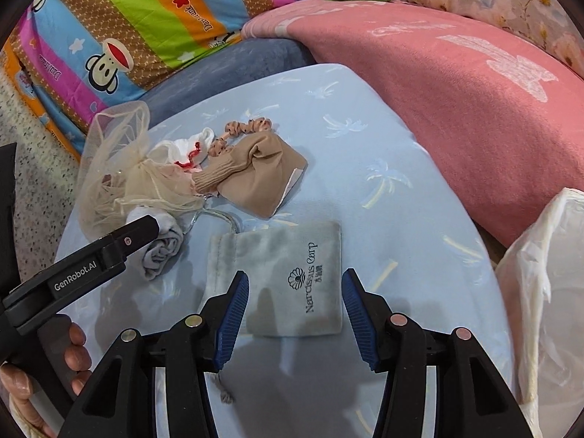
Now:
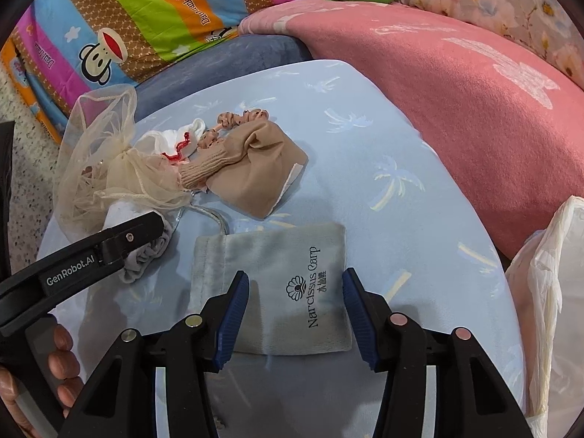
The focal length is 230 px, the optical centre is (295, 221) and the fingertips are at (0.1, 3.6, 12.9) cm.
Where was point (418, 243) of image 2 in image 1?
[405, 236]
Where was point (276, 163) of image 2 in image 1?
[277, 170]
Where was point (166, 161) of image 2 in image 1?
[180, 169]
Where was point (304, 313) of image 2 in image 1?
[303, 300]
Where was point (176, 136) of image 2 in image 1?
[187, 145]
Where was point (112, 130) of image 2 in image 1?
[128, 142]
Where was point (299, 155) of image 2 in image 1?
[299, 160]
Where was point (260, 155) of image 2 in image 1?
[263, 163]
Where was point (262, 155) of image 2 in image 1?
[264, 163]
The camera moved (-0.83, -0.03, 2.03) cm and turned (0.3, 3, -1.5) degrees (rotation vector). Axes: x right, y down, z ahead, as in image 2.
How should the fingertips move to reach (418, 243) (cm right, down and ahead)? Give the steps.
Same point in image 1: (405, 236)
Lens distortion: too large to triangulate
Depth by eye ≈ 12.4 cm
Right of the camera ≈ 7.4 cm
Down from the camera ≈ 1.3 cm
Offset = (right, down, depth) - fingertips = (7.4, 1.3, 12.4) - (0.1, 3.6, 12.9) = (7.3, -2.3, -0.5) cm
Is that point where the fingertips would close? no
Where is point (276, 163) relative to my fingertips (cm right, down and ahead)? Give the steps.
Same point in image 1: (277, 170)
Lens distortion: too large to triangulate
Depth by eye ≈ 13.3 cm
Right of the camera = (x - centre x) * depth / focal length = (276 - 295) * 13.3 / 230 = -1.1 cm
Down from the camera = (y - centre y) * depth / focal length = (163 - 221) * 13.3 / 230 = -3.4 cm
Offset = (right, down, depth) - fingertips = (-1.1, -3.4, 13.3) - (0.1, 3.6, 12.9) = (-1.2, -7.0, 0.4) cm
Is that point where the fingertips would close? no
